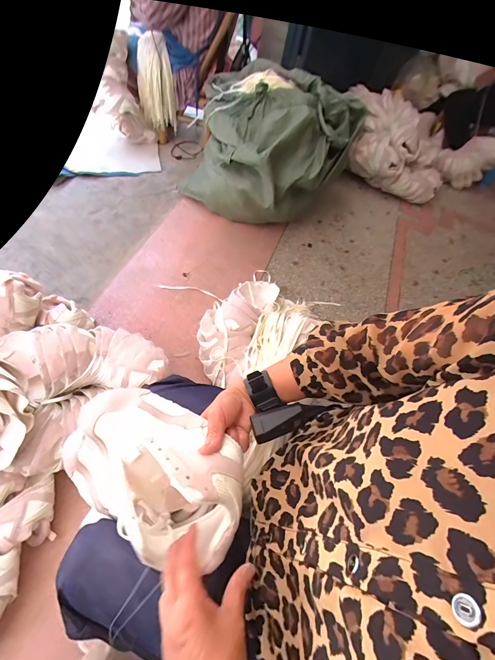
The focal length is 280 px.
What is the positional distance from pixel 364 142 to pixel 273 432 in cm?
187.8

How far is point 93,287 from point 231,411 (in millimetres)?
938

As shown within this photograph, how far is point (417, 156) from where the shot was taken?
172.1cm

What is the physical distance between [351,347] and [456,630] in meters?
0.241

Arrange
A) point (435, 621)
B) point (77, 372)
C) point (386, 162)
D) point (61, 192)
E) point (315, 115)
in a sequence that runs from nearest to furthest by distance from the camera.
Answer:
point (435, 621) → point (77, 372) → point (315, 115) → point (61, 192) → point (386, 162)

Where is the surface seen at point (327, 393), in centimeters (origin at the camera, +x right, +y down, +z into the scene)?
(10.3, 8.1, 36.1)

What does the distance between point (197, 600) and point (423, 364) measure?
0.295m

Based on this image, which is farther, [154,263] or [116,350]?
[154,263]

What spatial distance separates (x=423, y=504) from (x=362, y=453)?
62 millimetres

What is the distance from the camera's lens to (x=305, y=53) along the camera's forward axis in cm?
125.8

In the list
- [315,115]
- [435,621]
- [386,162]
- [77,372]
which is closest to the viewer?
[435,621]

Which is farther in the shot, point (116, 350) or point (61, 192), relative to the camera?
point (61, 192)

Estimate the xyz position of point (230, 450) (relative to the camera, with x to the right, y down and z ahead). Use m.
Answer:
(-0.020, 0.145, 0.340)

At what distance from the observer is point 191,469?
30.0cm

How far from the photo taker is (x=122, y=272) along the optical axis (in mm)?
1108

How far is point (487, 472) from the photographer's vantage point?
0.151 metres

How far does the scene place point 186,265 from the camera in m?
1.155

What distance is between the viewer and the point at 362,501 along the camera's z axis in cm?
20.2

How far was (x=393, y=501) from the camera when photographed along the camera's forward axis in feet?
0.605

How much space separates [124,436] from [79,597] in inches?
7.93

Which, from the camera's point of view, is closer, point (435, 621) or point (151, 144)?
point (435, 621)

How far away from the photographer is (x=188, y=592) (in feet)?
0.836

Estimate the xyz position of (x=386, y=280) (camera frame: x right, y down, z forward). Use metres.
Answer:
(0.661, -0.234, 1.342)
